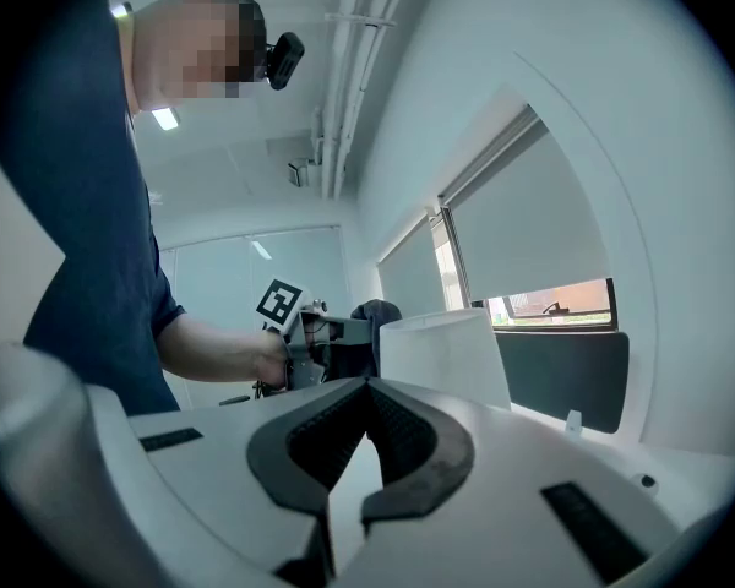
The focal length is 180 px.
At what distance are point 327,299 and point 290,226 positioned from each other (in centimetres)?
112.4

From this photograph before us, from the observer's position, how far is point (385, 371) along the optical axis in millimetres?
172

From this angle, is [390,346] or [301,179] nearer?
[390,346]

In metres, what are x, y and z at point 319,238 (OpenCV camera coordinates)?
(-0.658, -0.754, 2.414)

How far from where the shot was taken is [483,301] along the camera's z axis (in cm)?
102.2

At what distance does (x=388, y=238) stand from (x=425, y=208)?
20.21 inches

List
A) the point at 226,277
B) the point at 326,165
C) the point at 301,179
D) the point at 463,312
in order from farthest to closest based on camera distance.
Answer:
the point at 301,179, the point at 226,277, the point at 326,165, the point at 463,312

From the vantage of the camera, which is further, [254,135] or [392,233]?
[254,135]

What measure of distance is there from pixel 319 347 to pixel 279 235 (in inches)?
97.80

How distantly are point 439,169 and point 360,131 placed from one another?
1628mm

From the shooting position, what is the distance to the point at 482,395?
0.437 feet

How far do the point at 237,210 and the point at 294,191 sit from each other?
0.86 metres

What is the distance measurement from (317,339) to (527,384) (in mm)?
594

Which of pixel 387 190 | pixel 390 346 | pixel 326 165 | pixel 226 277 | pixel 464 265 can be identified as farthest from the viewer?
pixel 226 277

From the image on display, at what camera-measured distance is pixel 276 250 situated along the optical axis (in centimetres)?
226.8

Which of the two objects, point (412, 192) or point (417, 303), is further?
point (417, 303)

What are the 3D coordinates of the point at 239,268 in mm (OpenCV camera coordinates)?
(-1664, -320, 2136)

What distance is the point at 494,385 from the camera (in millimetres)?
133

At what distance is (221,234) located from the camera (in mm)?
2100

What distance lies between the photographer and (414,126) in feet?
2.86

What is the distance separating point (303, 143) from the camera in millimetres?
2284

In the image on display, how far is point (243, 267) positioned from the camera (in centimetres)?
214.8

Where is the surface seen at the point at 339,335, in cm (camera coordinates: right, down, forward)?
(-3.5, 5.1, 22.8)
